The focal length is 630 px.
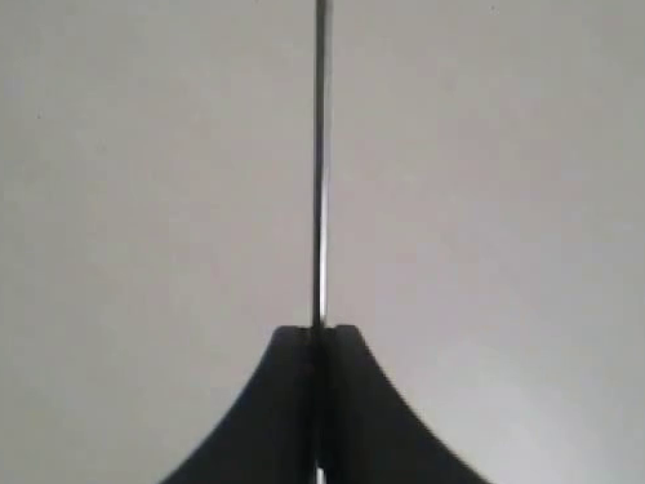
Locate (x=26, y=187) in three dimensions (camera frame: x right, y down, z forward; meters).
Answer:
(-0.092, -0.017, 0.196)

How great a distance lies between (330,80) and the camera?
0.23 m

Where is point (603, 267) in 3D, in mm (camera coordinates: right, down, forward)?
(128, 11, 295)

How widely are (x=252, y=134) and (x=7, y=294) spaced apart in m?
0.09

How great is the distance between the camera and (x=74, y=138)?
19.9 cm

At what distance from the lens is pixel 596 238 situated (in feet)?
0.96

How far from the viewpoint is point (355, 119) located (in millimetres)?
237

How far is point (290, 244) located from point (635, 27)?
0.625ft

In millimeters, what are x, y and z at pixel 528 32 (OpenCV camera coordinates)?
(86, -88, 264)

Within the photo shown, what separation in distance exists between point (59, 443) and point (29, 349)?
0.03m

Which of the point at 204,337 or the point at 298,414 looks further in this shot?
the point at 204,337

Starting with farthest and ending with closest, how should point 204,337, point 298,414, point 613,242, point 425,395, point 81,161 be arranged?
point 613,242
point 425,395
point 204,337
point 81,161
point 298,414

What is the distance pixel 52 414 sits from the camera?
0.684ft

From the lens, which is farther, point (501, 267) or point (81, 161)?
point (501, 267)

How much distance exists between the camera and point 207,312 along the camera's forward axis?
22.5 centimetres

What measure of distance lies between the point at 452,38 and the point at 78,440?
199mm

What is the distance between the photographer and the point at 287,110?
22.6 cm

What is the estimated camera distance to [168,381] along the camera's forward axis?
0.22m

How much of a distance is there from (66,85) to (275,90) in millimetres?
69

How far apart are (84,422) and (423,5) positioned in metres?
0.19

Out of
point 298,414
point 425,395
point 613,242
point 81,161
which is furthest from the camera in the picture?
point 613,242

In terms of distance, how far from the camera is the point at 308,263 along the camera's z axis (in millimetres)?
237

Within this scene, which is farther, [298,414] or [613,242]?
[613,242]
